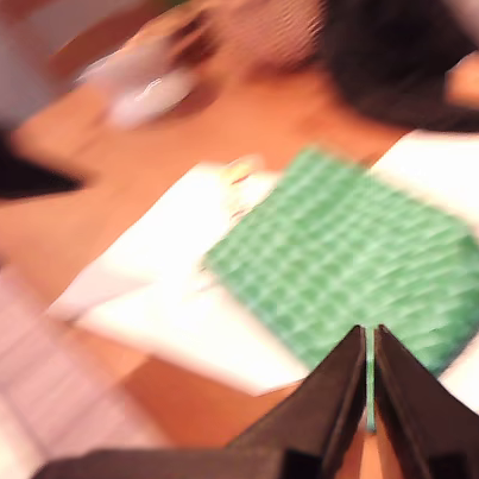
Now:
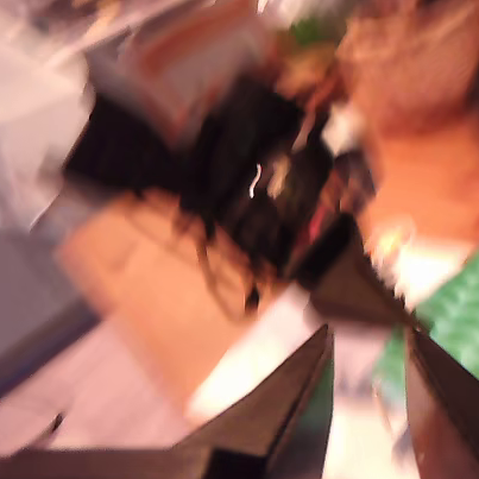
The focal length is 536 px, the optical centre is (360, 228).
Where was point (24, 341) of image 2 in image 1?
out of view
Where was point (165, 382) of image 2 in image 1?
[37, 288]
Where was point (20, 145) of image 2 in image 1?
out of view
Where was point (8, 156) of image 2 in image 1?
out of view
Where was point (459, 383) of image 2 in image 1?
on the gripper
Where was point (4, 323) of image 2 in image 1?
out of view
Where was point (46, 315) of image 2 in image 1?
out of view
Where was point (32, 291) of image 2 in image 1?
out of view
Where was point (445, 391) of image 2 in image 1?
on the gripper
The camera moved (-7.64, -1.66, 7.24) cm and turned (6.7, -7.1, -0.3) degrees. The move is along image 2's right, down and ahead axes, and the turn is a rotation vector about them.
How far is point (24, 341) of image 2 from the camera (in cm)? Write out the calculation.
Match in image 1: out of view, so can't triangulate
Estimated depth ≈ 231.0 cm
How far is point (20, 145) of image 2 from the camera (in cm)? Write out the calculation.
Match in image 1: out of view, so can't triangulate
Estimated depth ≈ 29.9 cm
